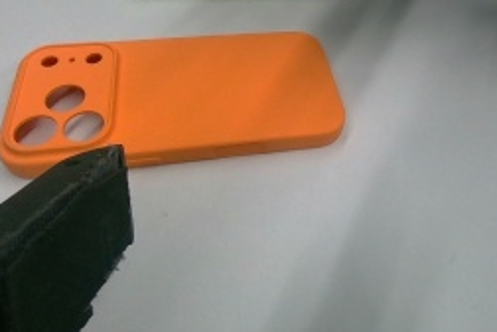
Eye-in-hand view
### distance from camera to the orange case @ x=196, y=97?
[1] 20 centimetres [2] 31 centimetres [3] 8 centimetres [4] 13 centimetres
1

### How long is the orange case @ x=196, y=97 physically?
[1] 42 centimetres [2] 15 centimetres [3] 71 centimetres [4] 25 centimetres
2

